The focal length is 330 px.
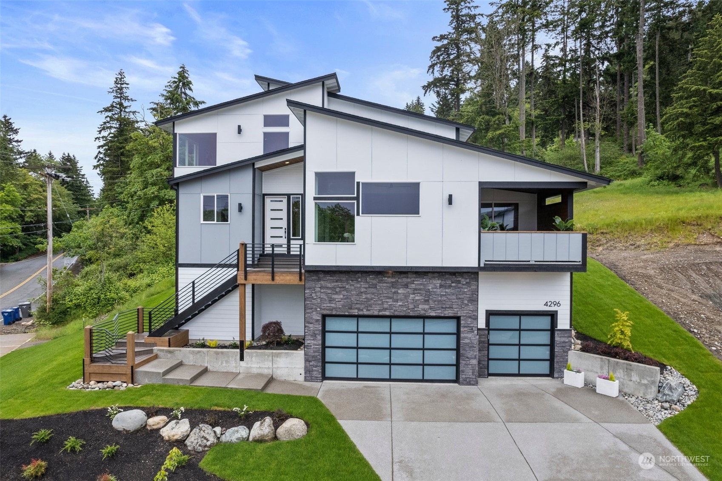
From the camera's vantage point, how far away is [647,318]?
11055 millimetres

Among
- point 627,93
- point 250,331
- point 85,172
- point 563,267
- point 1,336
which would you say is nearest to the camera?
point 563,267

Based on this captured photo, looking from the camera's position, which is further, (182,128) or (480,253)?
(182,128)

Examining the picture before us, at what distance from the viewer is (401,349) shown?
9.91 metres

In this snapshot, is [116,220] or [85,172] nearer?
[116,220]

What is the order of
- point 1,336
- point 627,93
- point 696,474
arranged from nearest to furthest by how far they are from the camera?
point 696,474
point 1,336
point 627,93

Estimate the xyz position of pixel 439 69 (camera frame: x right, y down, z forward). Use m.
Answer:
(7.80, -16.92, 32.72)

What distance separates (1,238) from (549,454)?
156 feet

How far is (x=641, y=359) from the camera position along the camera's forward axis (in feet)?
29.2

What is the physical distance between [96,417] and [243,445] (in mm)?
3686

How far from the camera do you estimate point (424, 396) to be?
8914 mm

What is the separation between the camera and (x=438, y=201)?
934 centimetres

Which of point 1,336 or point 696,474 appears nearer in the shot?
point 696,474

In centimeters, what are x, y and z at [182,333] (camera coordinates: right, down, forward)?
(-582, 303, 1076)

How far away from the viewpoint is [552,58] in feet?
108

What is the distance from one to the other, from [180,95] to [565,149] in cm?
3646

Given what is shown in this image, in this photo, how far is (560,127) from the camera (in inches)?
1503

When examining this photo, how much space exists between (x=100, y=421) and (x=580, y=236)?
12721mm

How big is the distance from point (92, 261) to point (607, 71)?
50505mm

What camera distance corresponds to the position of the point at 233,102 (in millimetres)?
13328

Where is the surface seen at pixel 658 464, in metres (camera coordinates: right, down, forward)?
(5.65, 4.25, 6.27)

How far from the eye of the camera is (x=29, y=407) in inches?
311

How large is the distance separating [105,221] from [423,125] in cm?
2323
